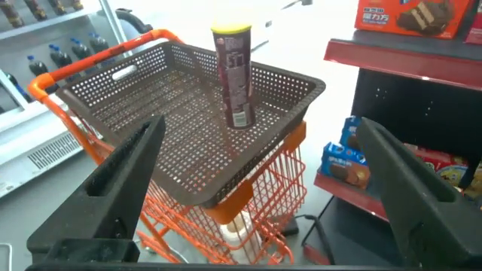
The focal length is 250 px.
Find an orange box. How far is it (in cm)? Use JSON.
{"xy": [427, 18], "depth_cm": 45.2}
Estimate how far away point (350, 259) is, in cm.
104.4
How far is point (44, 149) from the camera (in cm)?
149.8
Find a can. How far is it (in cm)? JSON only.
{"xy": [231, 35], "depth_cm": 37.6}
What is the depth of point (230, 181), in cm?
36.3
